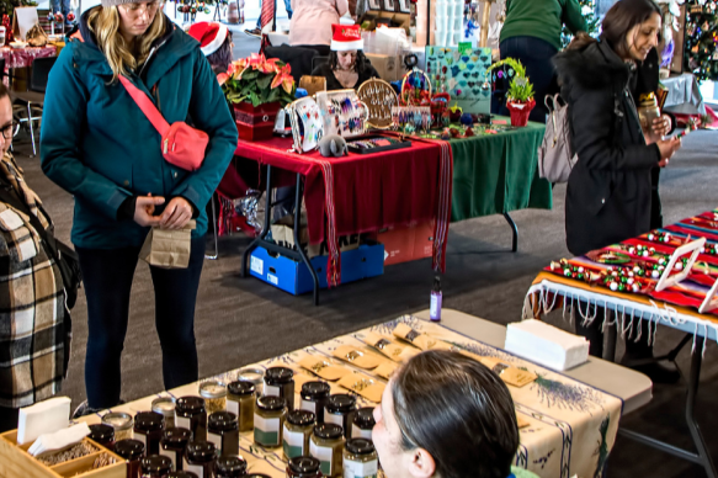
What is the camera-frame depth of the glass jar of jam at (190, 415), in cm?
187.3
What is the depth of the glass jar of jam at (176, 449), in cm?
176.7
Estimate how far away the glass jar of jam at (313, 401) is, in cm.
196.3
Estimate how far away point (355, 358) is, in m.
2.316
